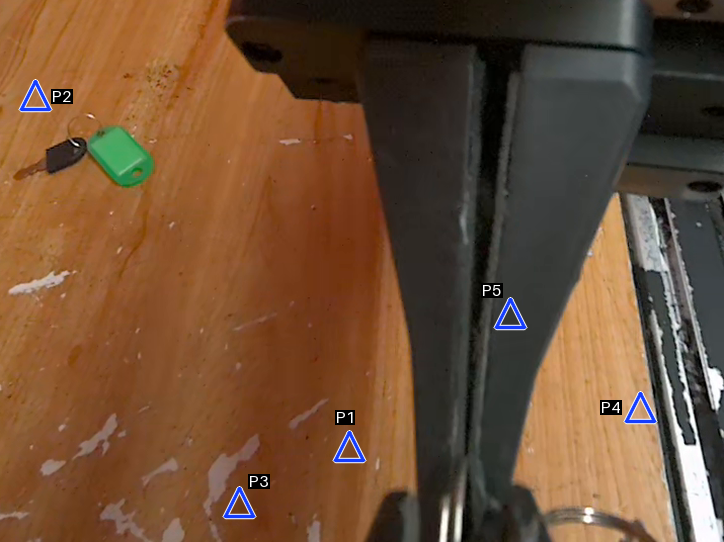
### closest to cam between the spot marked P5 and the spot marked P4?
The spot marked P5

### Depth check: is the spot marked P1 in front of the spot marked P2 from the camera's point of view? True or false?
True

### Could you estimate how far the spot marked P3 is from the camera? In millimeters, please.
Roughly 303 millimeters

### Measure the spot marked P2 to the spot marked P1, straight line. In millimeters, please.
Roughly 302 millimeters

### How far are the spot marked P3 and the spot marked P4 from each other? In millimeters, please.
Roughly 168 millimeters

